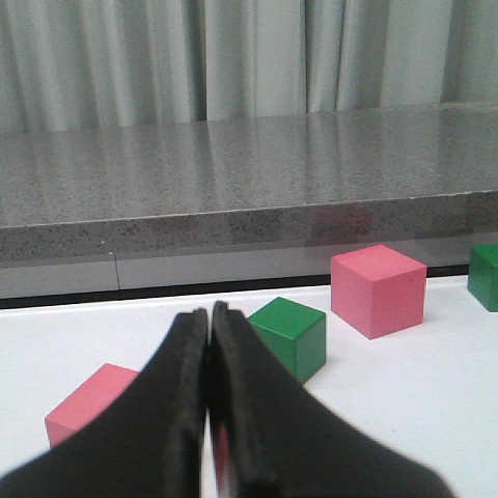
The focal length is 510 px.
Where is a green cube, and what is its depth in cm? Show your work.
Location: (291, 334)
Edge pixels: (270, 301), (325, 363)
Span in the image = √((325 - 270)² + (363 - 301)²) = 83 px
Real span ≈ 6.7 cm
Depth = focal length · real span / span in the image = 510 · 6.7 / 83 = 41.2 cm
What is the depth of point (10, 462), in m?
0.36
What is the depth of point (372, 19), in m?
1.07
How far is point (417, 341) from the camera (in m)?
0.45
